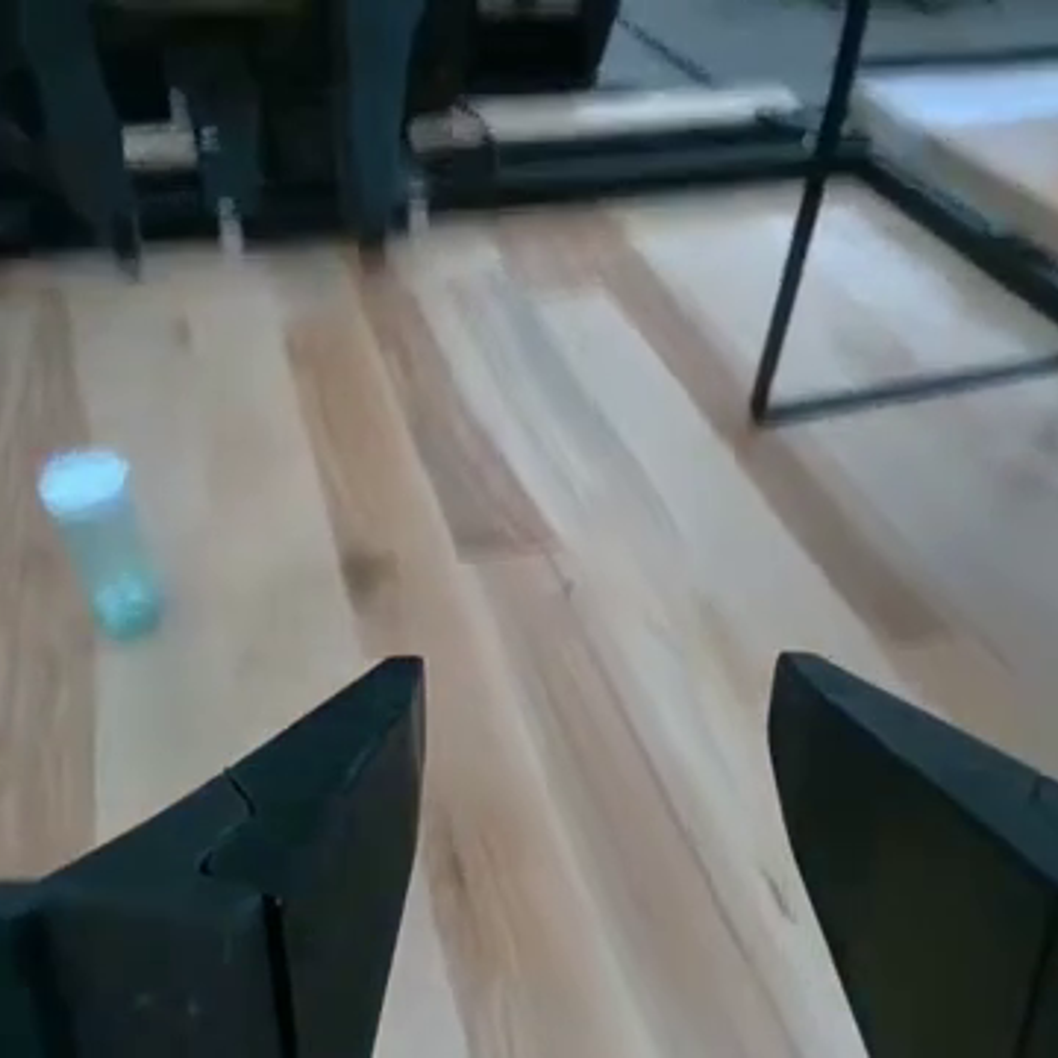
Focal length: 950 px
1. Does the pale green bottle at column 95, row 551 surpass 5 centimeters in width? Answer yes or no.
No
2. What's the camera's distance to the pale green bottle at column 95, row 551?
11.7 inches
